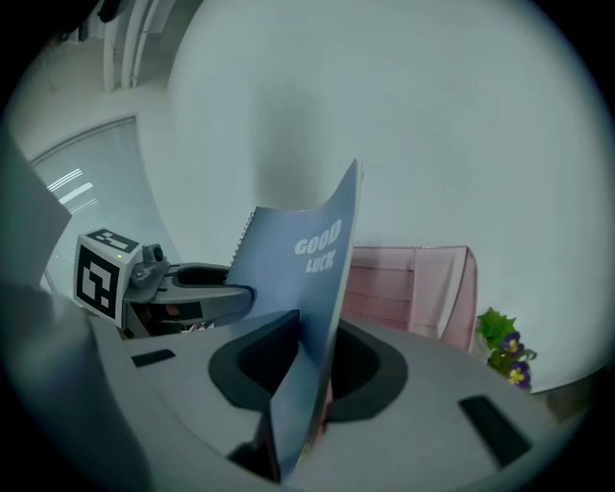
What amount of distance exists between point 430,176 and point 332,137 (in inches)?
7.52

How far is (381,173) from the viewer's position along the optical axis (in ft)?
0.76

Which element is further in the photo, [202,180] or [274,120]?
[202,180]

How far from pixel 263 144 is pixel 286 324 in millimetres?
416

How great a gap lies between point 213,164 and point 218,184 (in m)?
0.08

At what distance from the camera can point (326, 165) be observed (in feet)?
0.92

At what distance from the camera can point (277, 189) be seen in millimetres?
381

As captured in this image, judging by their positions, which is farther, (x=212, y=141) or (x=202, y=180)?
(x=202, y=180)

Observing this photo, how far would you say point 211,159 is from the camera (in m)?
0.46

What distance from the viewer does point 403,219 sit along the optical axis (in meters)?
0.24

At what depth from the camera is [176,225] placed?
0.82m

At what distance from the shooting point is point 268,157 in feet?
1.14

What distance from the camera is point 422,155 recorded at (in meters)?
0.18

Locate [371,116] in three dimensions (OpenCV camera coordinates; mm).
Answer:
(108, -216, 191)

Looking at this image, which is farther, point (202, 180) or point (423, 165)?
point (202, 180)

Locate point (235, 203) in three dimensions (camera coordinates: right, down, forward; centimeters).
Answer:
(-26.6, -14.4, 48.8)

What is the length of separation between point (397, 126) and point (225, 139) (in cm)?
51.3
